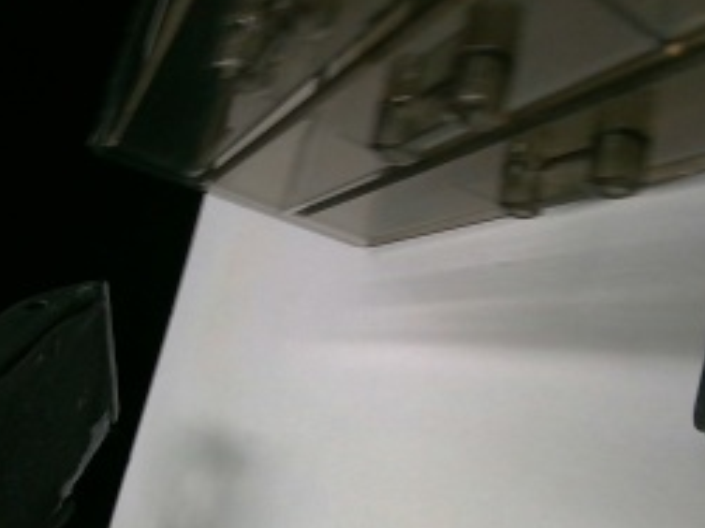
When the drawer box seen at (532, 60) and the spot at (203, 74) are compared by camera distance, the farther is the spot at (203, 74).
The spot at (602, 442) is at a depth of 12.5cm.
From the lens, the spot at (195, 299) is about 48.4cm away.
